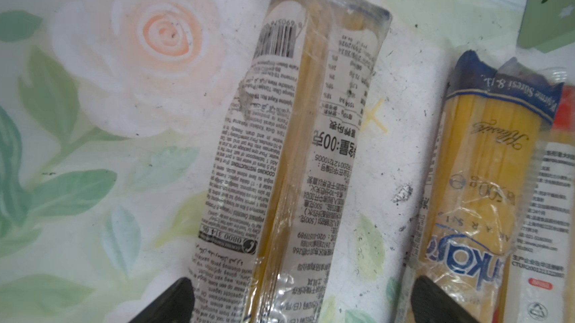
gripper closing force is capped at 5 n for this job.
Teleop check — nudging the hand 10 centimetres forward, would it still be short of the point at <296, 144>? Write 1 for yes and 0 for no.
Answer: 0
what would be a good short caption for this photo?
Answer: wrapped food packets on a floral surface
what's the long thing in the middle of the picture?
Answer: it's a plastic-wrapped packet covered in small printed text.
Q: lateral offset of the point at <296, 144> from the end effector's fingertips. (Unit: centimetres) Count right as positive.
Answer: -0.3
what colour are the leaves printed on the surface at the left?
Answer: pale green
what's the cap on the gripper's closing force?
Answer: the closing force is capped at 5 n.
